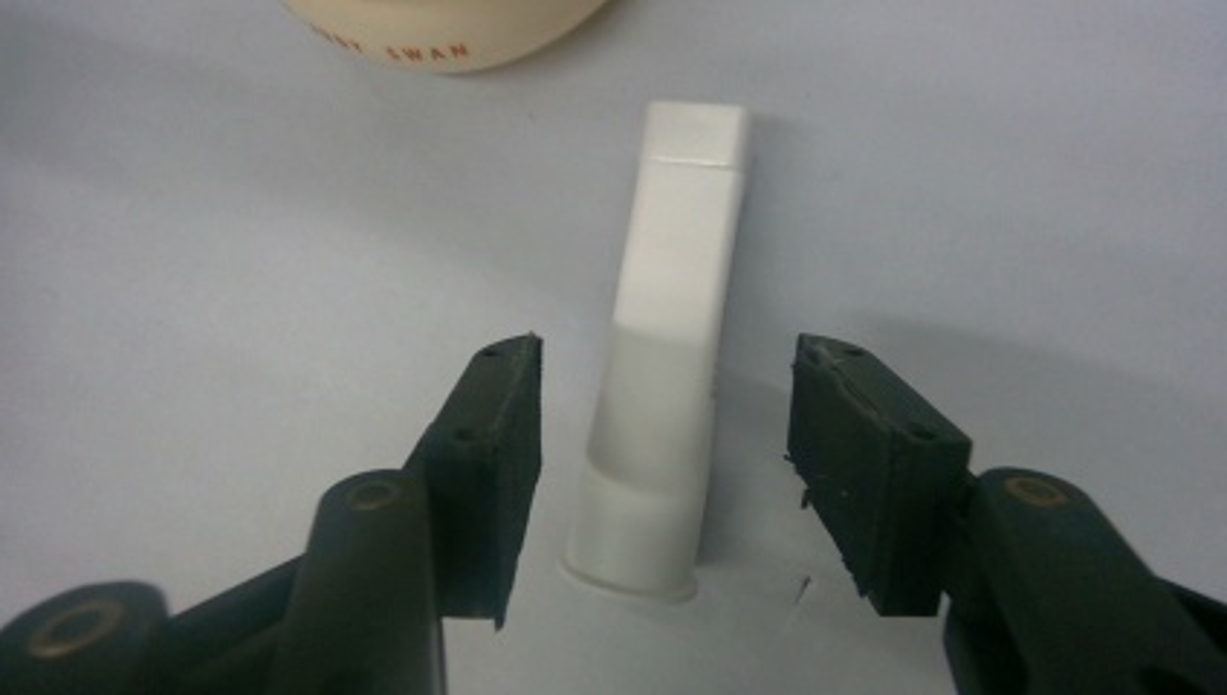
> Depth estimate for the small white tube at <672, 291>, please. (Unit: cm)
Roughly 11.2 centimetres.
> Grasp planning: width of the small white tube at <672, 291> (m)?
Something like 0.019 metres.
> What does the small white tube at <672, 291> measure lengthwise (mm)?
Roughly 86 millimetres.
